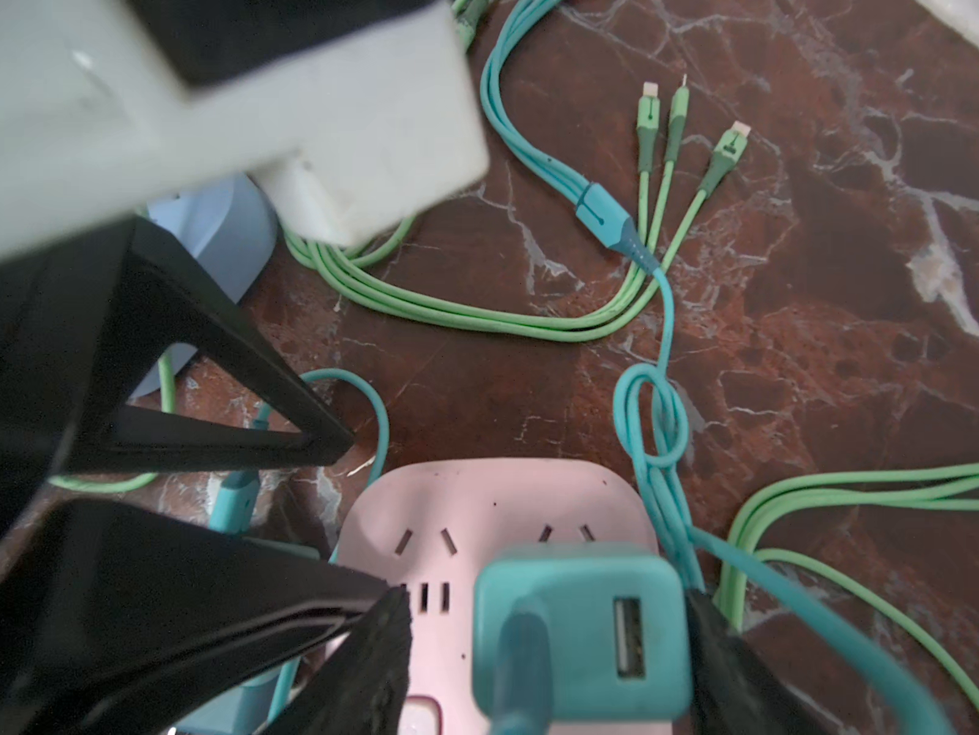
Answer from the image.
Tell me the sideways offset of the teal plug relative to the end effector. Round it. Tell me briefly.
0.01 m to the right, roughly.
